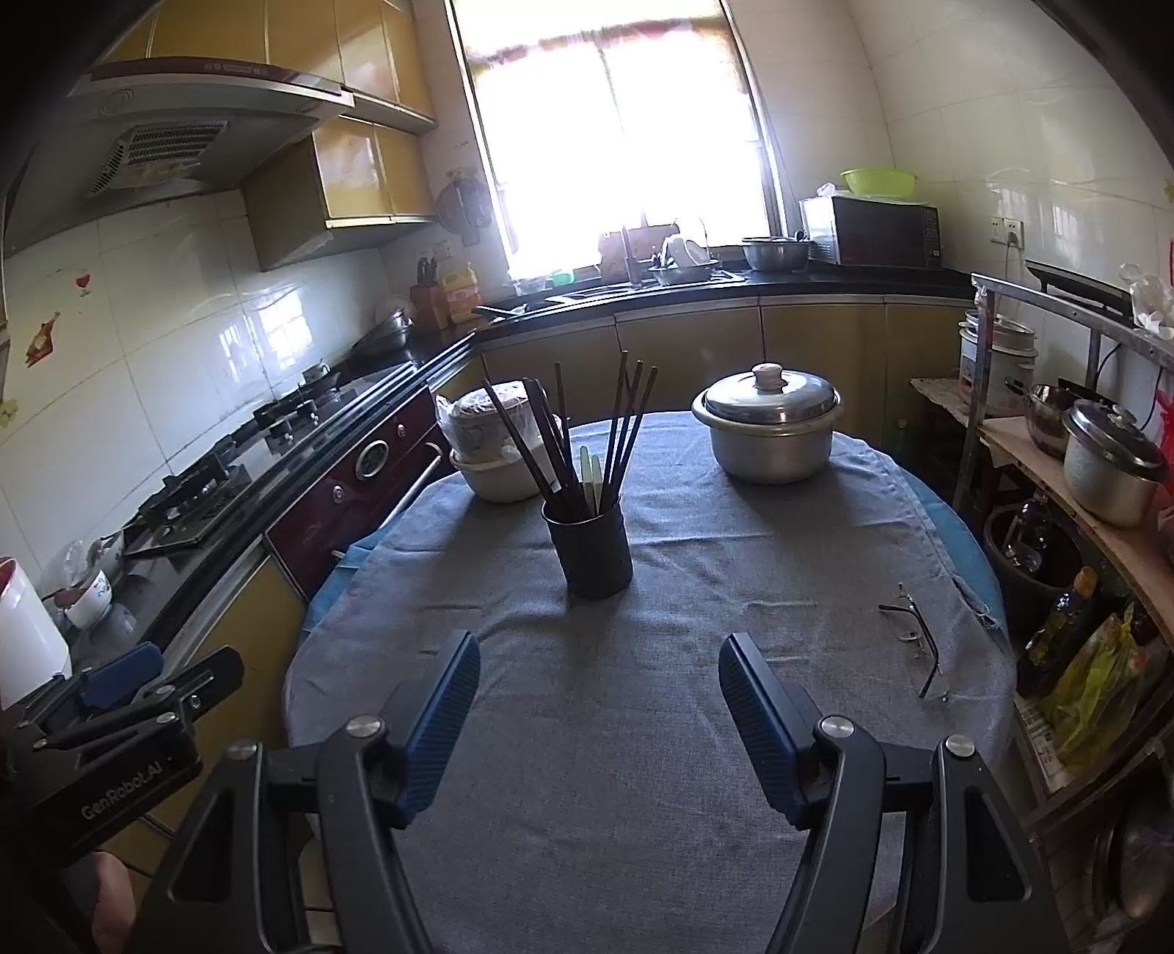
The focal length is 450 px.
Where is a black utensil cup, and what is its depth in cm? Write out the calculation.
Location: (593, 551)
Edges: (557, 554), (626, 540)
Apparent size = √((626 − 557)² + (554 − 540)²) = 70 px
Actual size ≈ 7.2 cm
Depth = focal length × actual size / apparent size = 450 × 7.2 / 70 = 46.3 cm
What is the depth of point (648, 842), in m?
0.259
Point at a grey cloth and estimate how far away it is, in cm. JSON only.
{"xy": [601, 813], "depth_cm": 28.5}
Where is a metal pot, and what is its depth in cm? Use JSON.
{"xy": [768, 419], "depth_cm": 52.1}
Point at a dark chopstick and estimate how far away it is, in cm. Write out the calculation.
Location: (613, 492)
Edges: (610, 503), (653, 366)
Apparent size = √((653 − 610)² + (503 − 366)²) = 144 px
Actual size ≈ 14.5 cm
Depth = focal length × actual size / apparent size = 450 × 14.5 / 144 = 45.3 cm
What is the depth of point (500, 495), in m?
0.678
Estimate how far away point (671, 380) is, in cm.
130.2
